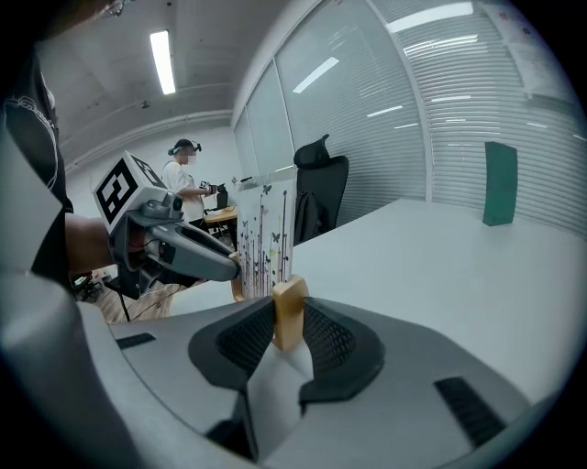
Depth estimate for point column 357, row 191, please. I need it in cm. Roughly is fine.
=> 89 cm.
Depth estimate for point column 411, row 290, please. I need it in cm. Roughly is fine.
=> 16 cm.
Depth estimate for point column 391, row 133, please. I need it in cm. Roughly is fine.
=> 55 cm.
